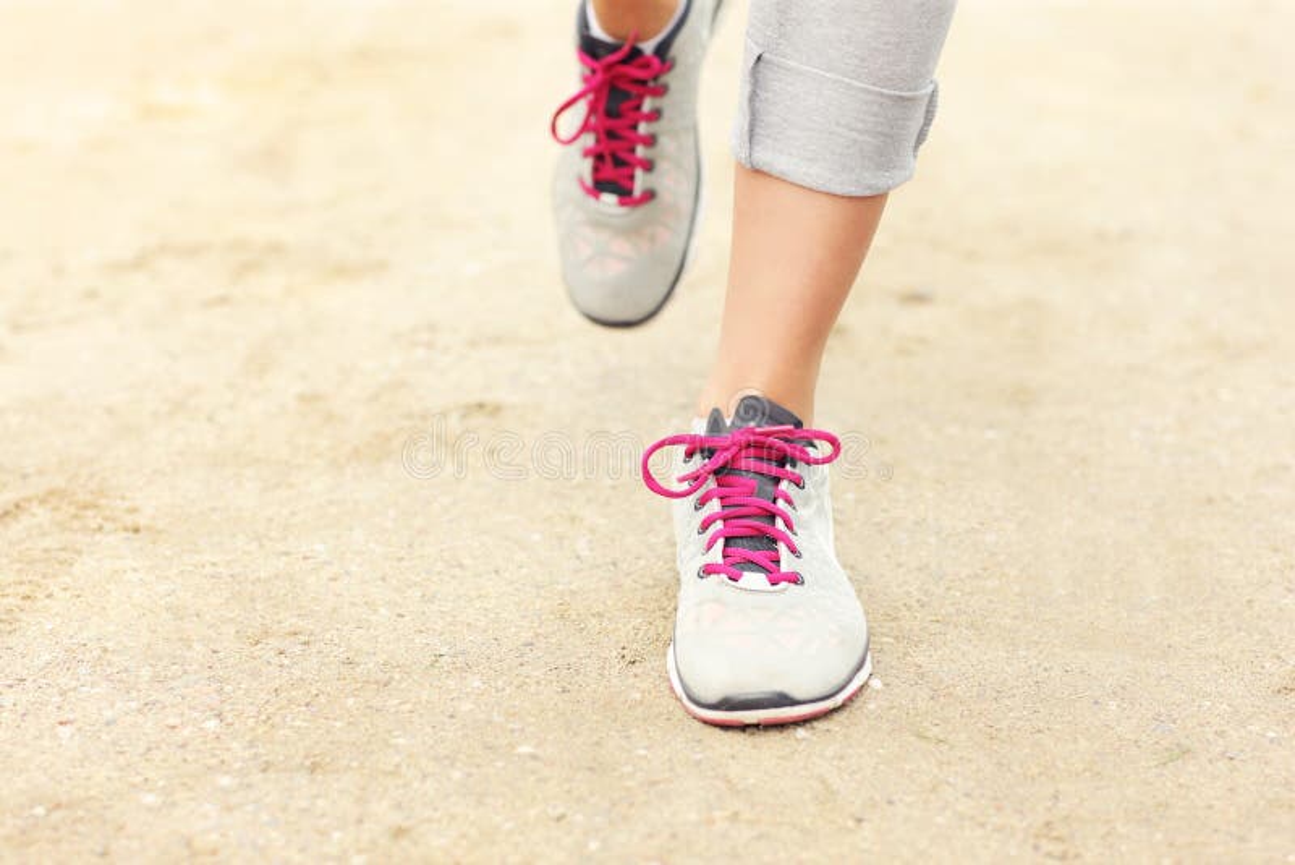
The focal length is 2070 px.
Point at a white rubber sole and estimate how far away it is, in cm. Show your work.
Position in the image: (768, 713)
Endpoints: (682, 703), (861, 689)
Size in pixels = √((861 - 682)² + (703 - 689)²) = 180 px
Actual size ≈ 9.3 cm
Depth = focal length × actual size / size in pixels = 2070 × 9.3 / 180 = 107.0 cm
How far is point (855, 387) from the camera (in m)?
1.502
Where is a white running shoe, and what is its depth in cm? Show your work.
Position in the image: (760, 572)
Endpoints: (743, 400), (776, 721)
Size in pixels = √((776 - 743)² + (721 - 400)²) = 323 px
Actual size ≈ 17.5 cm
Depth = focal length × actual size / size in pixels = 2070 × 17.5 / 323 = 112.2 cm
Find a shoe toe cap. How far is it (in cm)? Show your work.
Position in the image: (769, 661)
Endpoints: (677, 673), (866, 650)
Size in pixels = √((866 - 677)² + (673 - 650)²) = 190 px
Actual size ≈ 10.0 cm
Depth = focal length × actual size / size in pixels = 2070 × 10.0 / 190 = 108.9 cm
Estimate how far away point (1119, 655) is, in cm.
115.6
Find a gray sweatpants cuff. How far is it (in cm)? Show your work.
Position in the image: (827, 127)
Endpoints: (738, 107), (920, 146)
Size in pixels = √((920 - 738)² + (146 - 107)²) = 186 px
Actual size ≈ 9.9 cm
Depth = focal length × actual size / size in pixels = 2070 × 9.9 / 186 = 110.2 cm
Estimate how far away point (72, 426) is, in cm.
141.1
